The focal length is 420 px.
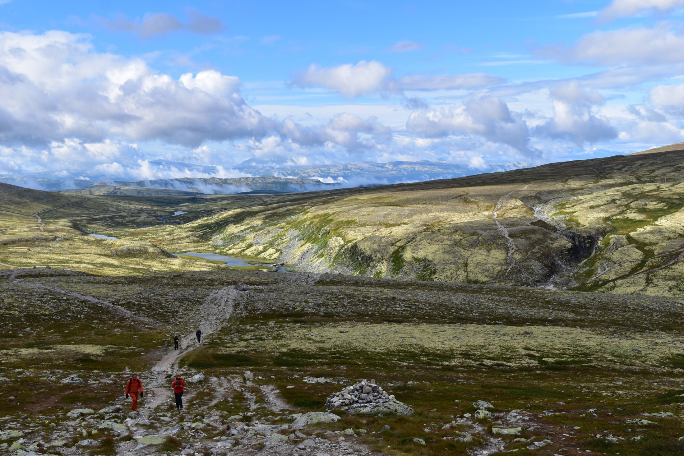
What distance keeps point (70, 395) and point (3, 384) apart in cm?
728

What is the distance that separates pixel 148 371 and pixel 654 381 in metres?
58.3

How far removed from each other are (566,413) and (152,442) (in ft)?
95.2

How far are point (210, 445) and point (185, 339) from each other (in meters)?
42.1

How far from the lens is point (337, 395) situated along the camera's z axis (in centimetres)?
3353

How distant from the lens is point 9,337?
190 ft

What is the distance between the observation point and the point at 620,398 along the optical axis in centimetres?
3881

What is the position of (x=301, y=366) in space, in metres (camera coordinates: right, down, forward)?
(-4.83, 16.61, 49.88)

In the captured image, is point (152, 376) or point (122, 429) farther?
point (152, 376)

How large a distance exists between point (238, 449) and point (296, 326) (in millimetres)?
49301

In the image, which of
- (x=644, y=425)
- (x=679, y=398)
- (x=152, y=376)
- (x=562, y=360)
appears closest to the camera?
(x=644, y=425)

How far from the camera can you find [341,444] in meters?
24.9

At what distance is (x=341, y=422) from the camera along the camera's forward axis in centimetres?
2853

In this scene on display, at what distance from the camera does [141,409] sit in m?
31.9

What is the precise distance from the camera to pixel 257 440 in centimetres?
2577

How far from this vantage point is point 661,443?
872 inches

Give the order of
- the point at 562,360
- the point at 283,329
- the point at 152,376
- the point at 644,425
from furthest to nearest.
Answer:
the point at 283,329 → the point at 562,360 → the point at 152,376 → the point at 644,425

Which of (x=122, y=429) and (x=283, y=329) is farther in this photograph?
(x=283, y=329)

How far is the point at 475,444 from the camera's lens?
973 inches

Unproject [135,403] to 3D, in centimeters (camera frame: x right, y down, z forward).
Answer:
(-1559, 1327, 3139)

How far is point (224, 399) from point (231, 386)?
13.9 ft

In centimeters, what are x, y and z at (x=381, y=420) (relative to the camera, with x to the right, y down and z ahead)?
(280, 1345, 2908)

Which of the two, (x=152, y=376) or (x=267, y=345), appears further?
(x=267, y=345)
